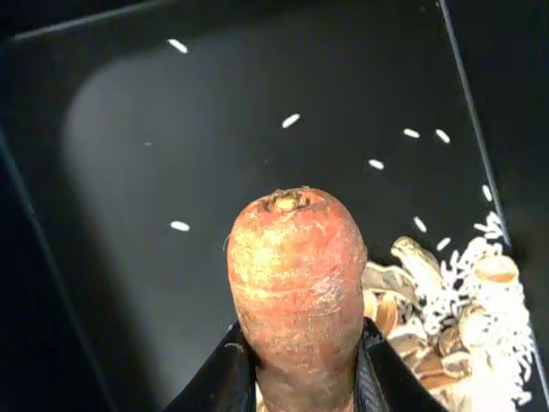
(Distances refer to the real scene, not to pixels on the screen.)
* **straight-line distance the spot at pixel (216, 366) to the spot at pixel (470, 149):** 5.2 inches
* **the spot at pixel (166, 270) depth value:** 5.5 inches
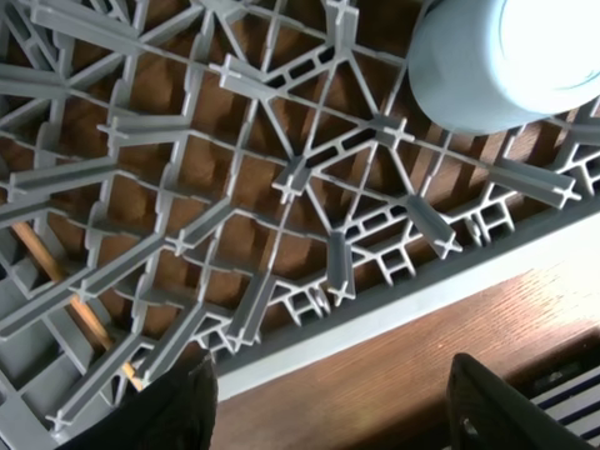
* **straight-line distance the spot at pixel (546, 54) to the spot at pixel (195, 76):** 7.0 inches
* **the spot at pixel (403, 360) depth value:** 11.4 inches
